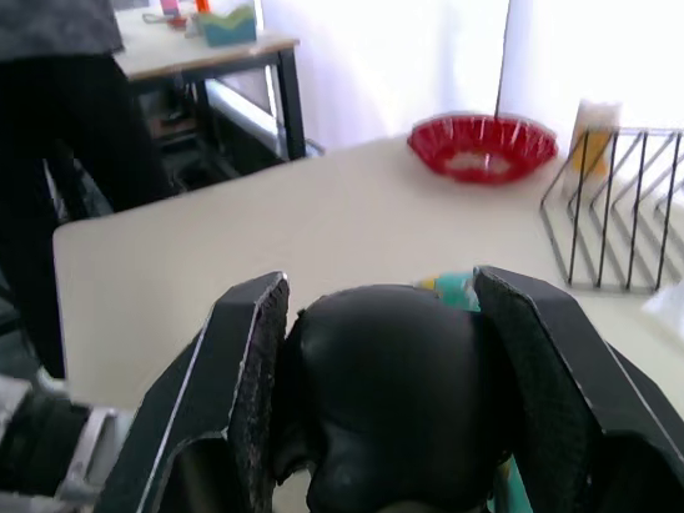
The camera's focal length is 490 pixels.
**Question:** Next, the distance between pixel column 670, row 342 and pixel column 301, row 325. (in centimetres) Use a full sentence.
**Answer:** The direct distance between pixel column 670, row 342 and pixel column 301, row 325 works out to 52.4cm.

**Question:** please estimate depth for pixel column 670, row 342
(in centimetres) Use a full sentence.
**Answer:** Pixel column 670, row 342 lies at roughly 48.3cm from the camera.

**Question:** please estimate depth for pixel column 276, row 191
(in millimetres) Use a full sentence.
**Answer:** Pixel column 276, row 191 lies at roughly 826mm from the camera.

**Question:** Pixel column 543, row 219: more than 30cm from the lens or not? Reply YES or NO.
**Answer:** YES

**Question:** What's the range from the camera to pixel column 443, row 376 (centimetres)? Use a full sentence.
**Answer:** The distance from the camera to pixel column 443, row 376 is 7.3cm.

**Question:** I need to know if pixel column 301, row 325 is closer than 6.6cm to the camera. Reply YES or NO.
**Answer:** NO

